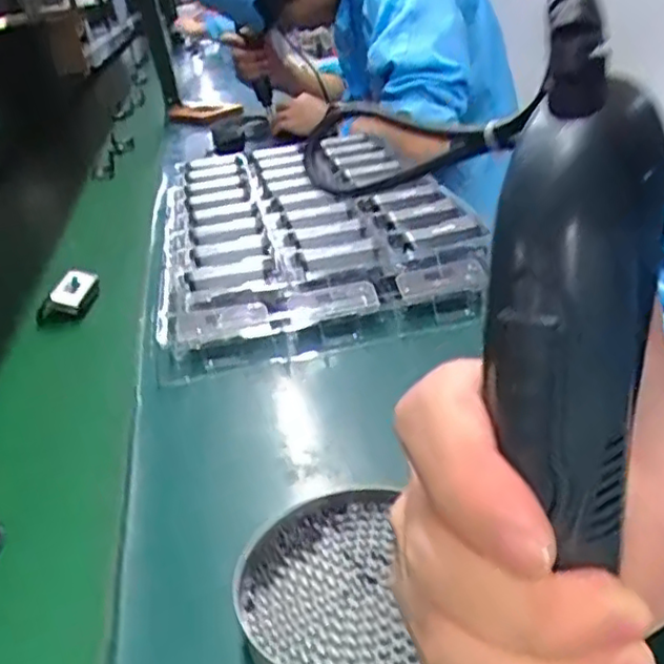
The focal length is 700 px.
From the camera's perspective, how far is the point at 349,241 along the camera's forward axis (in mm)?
614

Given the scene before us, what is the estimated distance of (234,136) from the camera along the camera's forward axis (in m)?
1.23

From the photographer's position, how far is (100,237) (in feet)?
3.77

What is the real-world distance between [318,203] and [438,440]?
58.1cm

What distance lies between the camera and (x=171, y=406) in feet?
1.68

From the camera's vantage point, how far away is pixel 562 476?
15.6cm

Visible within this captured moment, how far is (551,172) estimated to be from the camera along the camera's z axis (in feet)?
0.51

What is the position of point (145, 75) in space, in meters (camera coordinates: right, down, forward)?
(-0.607, -0.835, 2.261)

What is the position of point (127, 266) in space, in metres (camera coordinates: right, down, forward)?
(-0.359, -0.115, 1.222)

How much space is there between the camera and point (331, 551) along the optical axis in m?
0.35

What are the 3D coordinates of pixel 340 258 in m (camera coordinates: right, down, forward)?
(0.008, -0.062, 0.590)

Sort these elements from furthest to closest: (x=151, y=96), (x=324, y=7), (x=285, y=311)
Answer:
(x=151, y=96), (x=324, y=7), (x=285, y=311)

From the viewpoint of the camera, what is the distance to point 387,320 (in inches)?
22.20

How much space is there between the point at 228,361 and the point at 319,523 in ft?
0.67

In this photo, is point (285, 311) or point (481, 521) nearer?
point (481, 521)

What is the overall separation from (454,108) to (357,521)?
29.04 inches

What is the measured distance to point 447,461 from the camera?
6.28 inches

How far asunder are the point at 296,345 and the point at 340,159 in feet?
1.32

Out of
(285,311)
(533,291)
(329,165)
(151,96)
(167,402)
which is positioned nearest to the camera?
(533,291)

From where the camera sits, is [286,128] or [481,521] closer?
[481,521]

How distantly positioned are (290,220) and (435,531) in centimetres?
55.1

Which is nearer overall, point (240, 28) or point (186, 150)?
point (240, 28)
